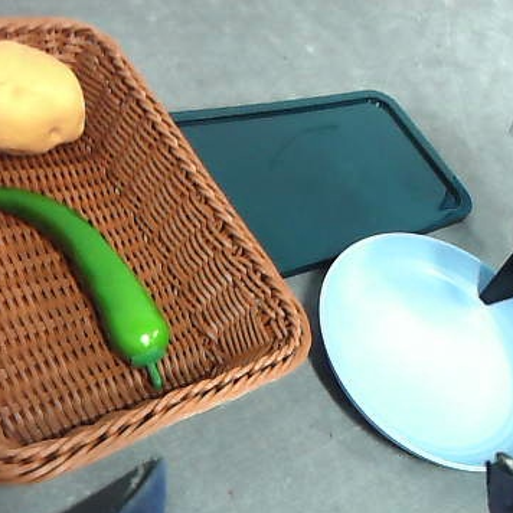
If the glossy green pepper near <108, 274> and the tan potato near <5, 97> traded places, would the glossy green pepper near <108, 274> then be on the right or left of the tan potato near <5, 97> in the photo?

Left

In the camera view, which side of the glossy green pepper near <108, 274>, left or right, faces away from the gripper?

Left

